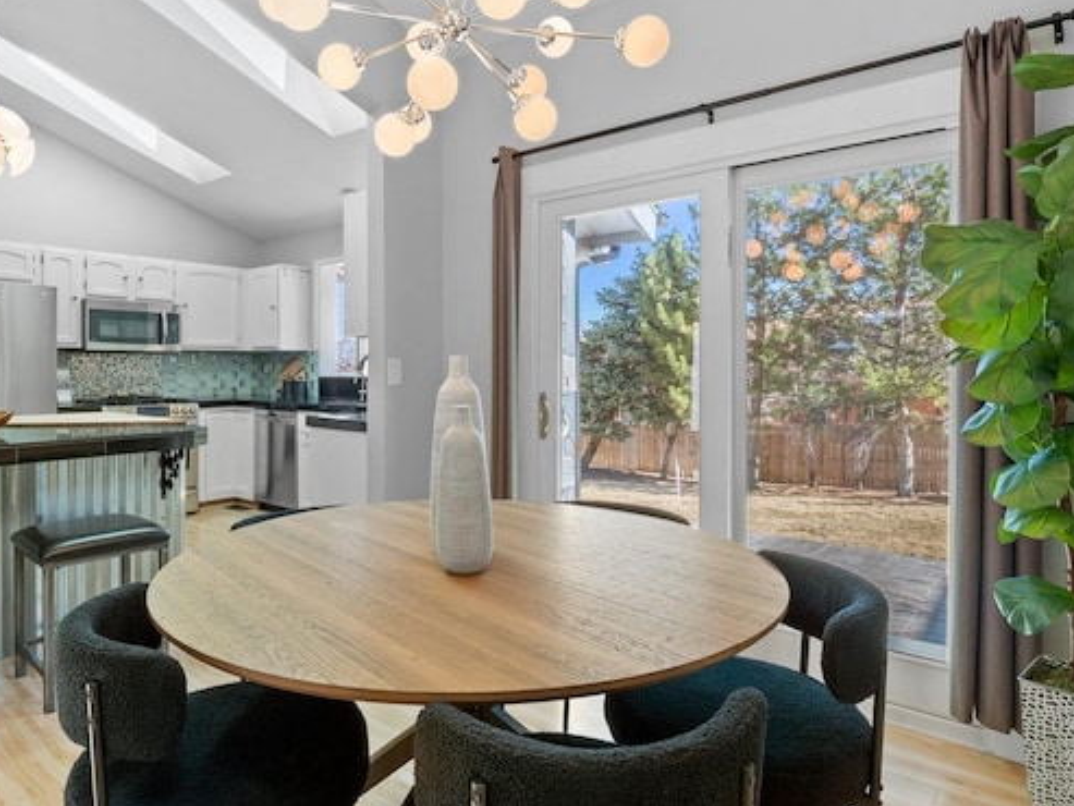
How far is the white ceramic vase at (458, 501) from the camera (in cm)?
145.4
